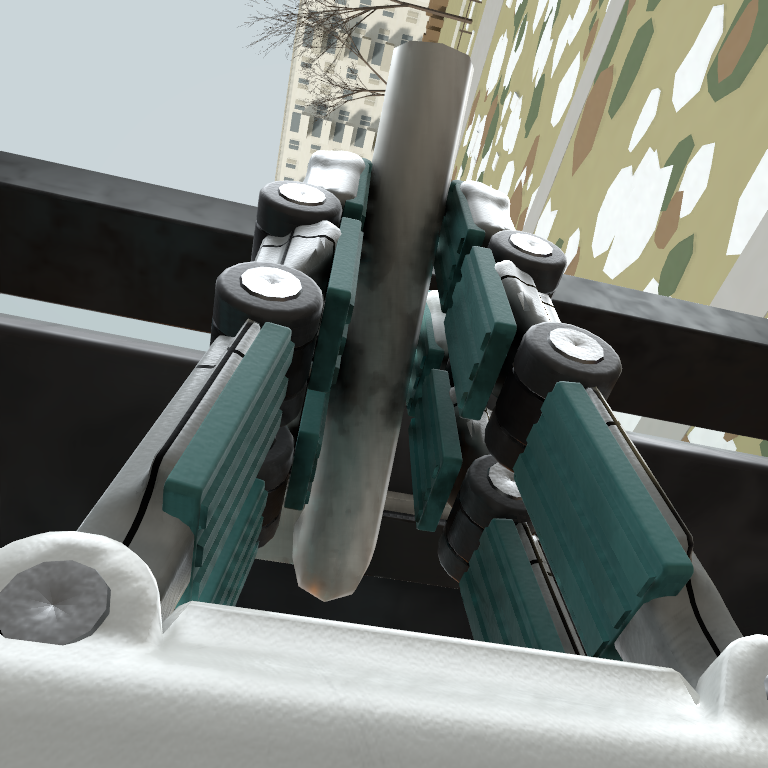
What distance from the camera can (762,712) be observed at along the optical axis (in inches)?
2.22

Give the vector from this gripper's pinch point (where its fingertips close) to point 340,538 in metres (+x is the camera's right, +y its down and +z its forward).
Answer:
(-0.010, 0.051, 0.002)

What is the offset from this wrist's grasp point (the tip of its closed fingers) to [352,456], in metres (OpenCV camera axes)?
(-0.008, 0.033, 0.000)

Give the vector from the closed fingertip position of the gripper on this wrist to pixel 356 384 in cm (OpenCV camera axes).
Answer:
(-0.7, 1.7, -0.1)

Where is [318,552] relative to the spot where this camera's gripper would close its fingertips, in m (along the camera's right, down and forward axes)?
(-0.015, 0.055, 0.004)

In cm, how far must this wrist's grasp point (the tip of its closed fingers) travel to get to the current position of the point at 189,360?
7.5

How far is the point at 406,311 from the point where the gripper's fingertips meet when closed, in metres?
0.004

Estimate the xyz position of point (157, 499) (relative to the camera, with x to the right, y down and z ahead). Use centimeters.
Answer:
(-2.2, 1.1, 6.5)

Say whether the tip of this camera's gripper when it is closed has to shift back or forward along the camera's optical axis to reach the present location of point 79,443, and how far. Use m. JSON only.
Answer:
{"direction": "forward", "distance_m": 0.046}

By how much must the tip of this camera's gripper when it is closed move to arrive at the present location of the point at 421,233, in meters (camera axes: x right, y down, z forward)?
(0.007, -0.015, -0.003)

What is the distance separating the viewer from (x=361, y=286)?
0.146 meters

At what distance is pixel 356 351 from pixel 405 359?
0.011 m

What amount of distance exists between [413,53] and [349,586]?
117mm

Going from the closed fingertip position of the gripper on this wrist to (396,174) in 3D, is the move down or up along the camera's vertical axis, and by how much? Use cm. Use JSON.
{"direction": "up", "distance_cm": 2.7}

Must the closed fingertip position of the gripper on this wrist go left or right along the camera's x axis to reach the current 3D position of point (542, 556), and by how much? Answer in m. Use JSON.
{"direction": "right", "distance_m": 0.025}

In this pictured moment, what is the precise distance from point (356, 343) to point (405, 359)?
11 mm

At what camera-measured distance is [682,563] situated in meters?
0.070

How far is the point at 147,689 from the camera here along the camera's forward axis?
4.5cm

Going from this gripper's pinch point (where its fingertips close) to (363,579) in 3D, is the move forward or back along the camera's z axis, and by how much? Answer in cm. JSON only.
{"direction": "forward", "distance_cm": 6.1}

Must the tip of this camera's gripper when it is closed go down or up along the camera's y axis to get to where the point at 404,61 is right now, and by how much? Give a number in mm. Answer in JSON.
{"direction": "up", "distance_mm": 50}
